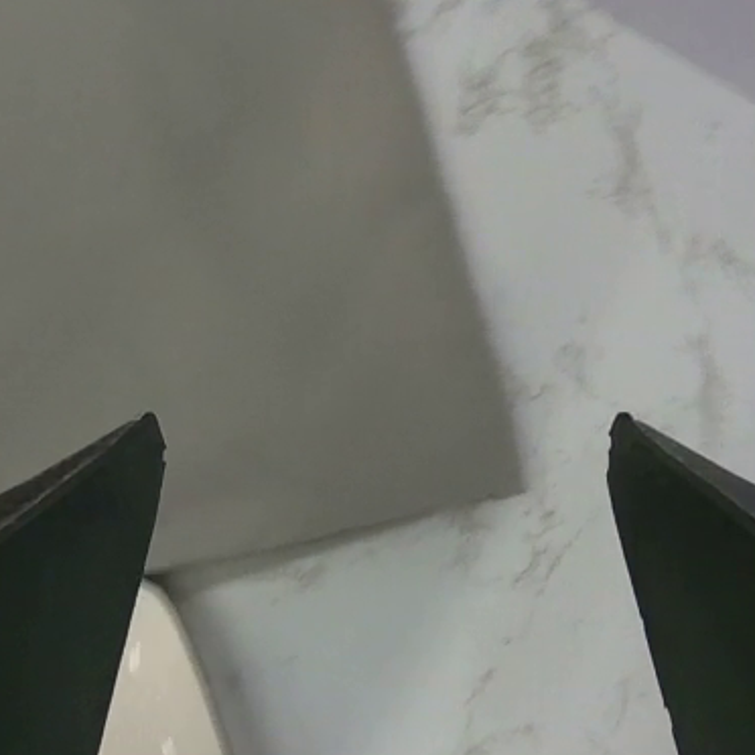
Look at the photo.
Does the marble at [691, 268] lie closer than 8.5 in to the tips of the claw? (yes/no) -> no
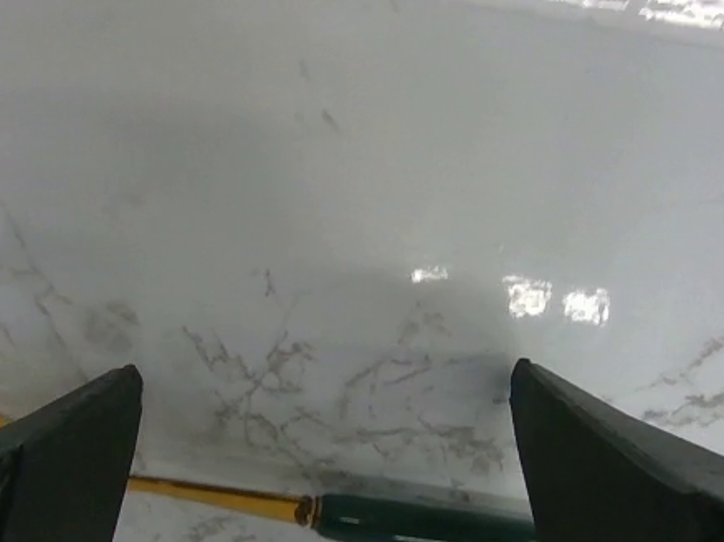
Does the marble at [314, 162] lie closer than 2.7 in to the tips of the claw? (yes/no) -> yes
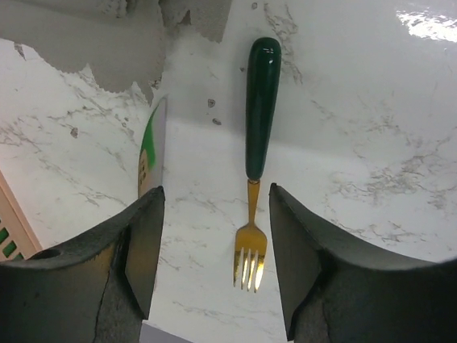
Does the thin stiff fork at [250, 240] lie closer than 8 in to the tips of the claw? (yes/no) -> yes
